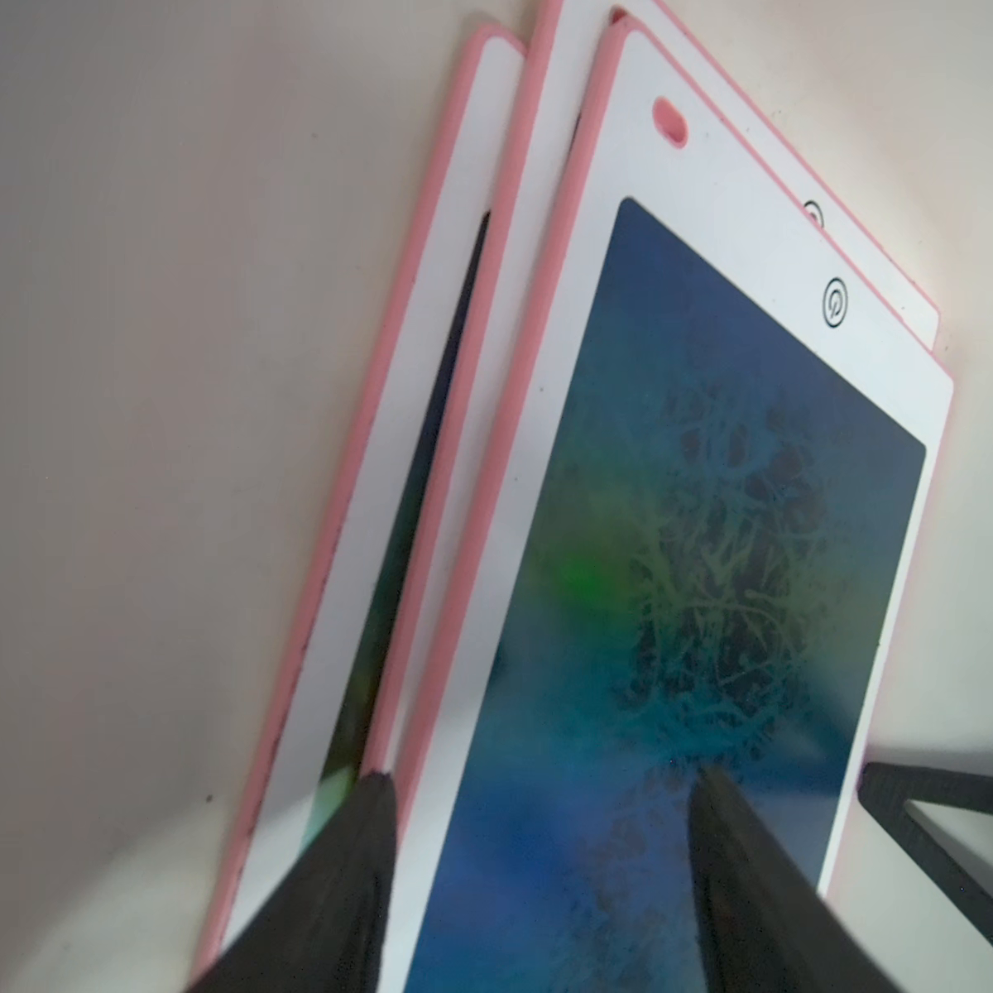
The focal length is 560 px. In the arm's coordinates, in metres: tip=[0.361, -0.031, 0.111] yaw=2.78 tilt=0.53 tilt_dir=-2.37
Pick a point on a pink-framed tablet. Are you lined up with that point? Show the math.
Pink-framed tablet: at (309, 753)
Spot straight below the gripper: (511, 764)
Offset right in the picture ≈ -0.036 m
Offset up in the picture ≈ 0.009 m
Picture right, in the arm's axes = (cos(yaw), sin(yaw)) = (cos(2.78), sin(2.78)) = (-0.935, 0.354)
Picture up, in the arm's axes = (-sin(yaw), cos(yaw)) = (-0.354, -0.935)
Move = offset right * picture right + offset up * picture up = -0.036 * (-0.935, 0.354) + 0.009 * (-0.354, -0.935) = (0.030, -0.021) m
Goal = tip + move = (0.361, -0.031) + (0.030, -0.021) = (0.391, -0.052) m
Distance to move = sqrt(0.030^2 + (-0.021)^2) = 0.037 m
Lined up (within 0.02 m)? 0.037 >= 0.02, so no
